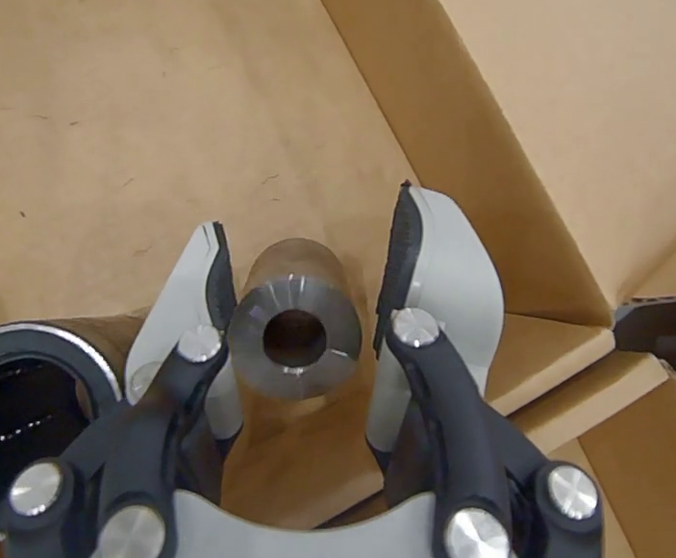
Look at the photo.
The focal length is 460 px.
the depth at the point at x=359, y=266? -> Approximately 187 millimeters.
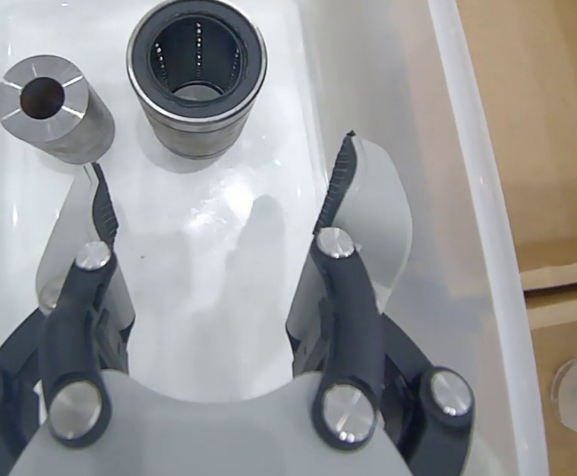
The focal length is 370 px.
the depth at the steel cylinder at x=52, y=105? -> Approximately 132 millimeters.
